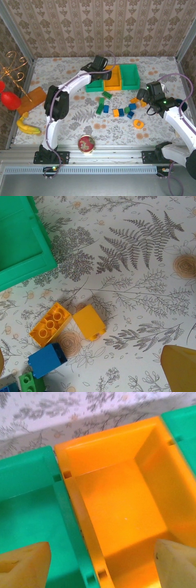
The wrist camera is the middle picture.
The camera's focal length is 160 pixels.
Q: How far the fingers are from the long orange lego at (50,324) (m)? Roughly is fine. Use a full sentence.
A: Measured at the fingertips, my distance to the long orange lego at (50,324) is 0.16 m.
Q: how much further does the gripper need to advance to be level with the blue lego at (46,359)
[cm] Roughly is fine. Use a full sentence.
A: The forward offset of the blue lego at (46,359) from the gripper's fingertips along the gripper's pointing direction is 9 cm.
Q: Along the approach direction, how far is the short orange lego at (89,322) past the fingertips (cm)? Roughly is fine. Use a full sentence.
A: Along the gripper's pointing direction, the short orange lego at (89,322) lies ahead of the fingertips by 11 cm.
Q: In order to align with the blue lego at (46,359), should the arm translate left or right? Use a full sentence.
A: In the photo, the blue lego at (46,359) is found to the left of the gripper.
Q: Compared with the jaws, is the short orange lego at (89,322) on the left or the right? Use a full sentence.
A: To bring the tool in line with the short orange lego at (89,322), nudge it right.
